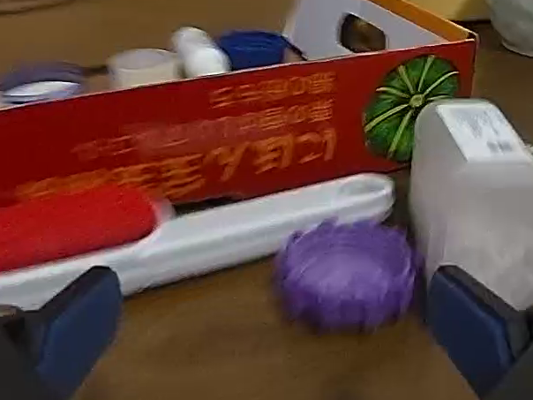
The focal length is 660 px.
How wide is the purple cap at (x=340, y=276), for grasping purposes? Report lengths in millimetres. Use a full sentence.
The breadth of the purple cap at (x=340, y=276) is about 53 millimetres.
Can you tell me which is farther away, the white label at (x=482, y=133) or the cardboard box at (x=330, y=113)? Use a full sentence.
Given the white label at (x=482, y=133) and the cardboard box at (x=330, y=113), the farther one from the lens is the cardboard box.
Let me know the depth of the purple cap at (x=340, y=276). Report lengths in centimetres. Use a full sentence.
Relative to the camera, the purple cap at (x=340, y=276) sits at a depth of 23.6 centimetres.
